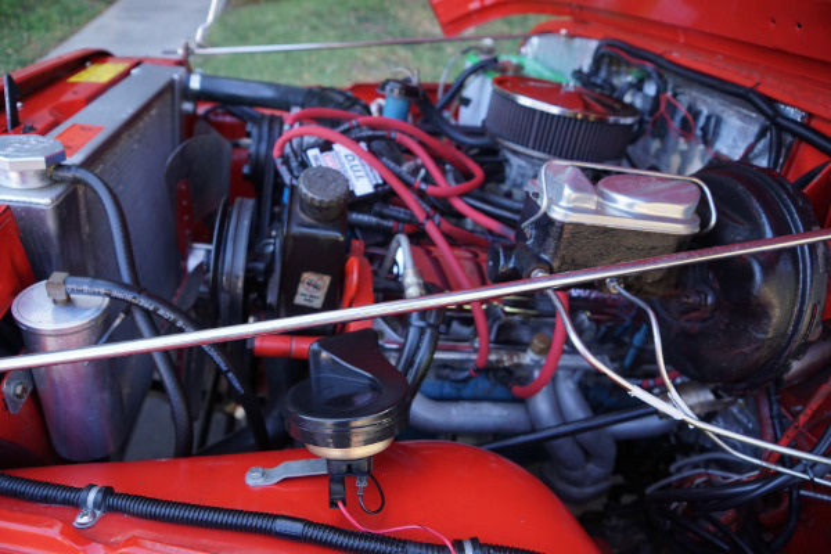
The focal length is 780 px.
Question: wondering how long the air filter element is
Answer: 19.6 centimetres.

Question: Would a ruler show the metal reservoir bottle at (72, 382) as wider than 20 centimetres? (Y/N)
Answer: N.

Question: How wide does the thin metal rod at (345, 45) measure?
Answer: 1.0 centimetres.

Question: What does the brake master cylinder at (597, 222) measure across?
Answer: 10.3 centimetres.

Question: What is the real-world size of the metal reservoir bottle at (72, 382) at its longest?
Answer: 17.9 centimetres.

Question: Which one is closer to the lens, the brake master cylinder at (597, 222) or the thin metal rod at (345, 45), in this image?
Answer: The brake master cylinder.

Question: Tell me the distance from the viewpoint to the metal reservoir bottle at (72, 382).
Answer: 75.2 centimetres.

